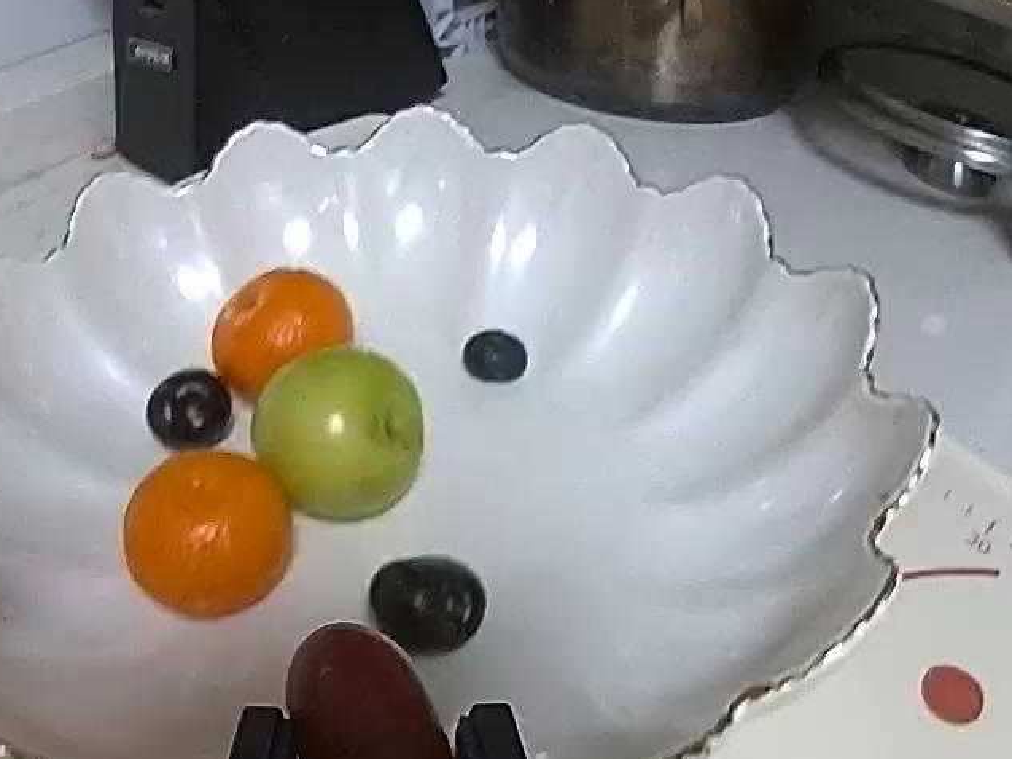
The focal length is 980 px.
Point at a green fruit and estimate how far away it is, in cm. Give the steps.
Location: (336, 420)
Edge pixels: (290, 363), (397, 502)
Apparent size = √((397 − 290)² + (502 − 363)²) = 175 px
Actual size ≈ 4.9 cm
Distance from the camera = focal length × actual size ÷ apparent size = 980 × 4.9 ÷ 175 = 27.4 cm
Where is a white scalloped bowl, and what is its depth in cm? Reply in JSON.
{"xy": [662, 506], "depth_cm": 28.5}
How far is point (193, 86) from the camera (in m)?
0.428
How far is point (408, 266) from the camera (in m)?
0.356
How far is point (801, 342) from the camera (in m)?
0.275
